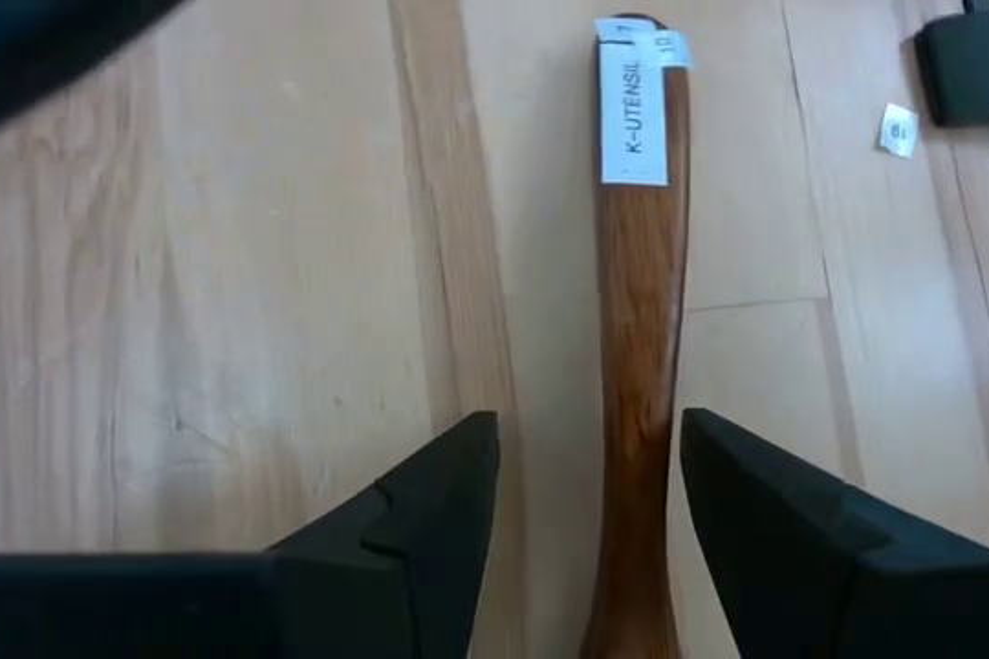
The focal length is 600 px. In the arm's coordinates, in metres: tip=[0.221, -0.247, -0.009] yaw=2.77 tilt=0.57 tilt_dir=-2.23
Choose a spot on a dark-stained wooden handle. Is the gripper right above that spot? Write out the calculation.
Dark-stained wooden handle: at (638, 330)
Going straight down, the gripper lands at: (591, 438)
Error right in the picture ≈ 0.007 m
Error up in the picture ≈ 0.019 m
Picture right, in the arm's axes = (cos(yaw), sin(yaw)) = (cos(2.77), sin(2.77)) = (-0.932, 0.363)
Picture up, in the arm's axes = (-sin(yaw), cos(yaw)) = (-0.363, -0.932)
Move = error right × picture right + error up × picture up = 0.007 × (-0.932, 0.363) + 0.019 × (-0.363, -0.932) = (-0.013, -0.015) m
Goal = tip + move = (0.221, -0.247) + (-0.013, -0.015) = (0.208, -0.262) m
Distance to move = √((-0.013)² + (-0.015)²) = 0.01985 m
Lined up (within 0.02 m)? 0.01985 < 0.02, so yes
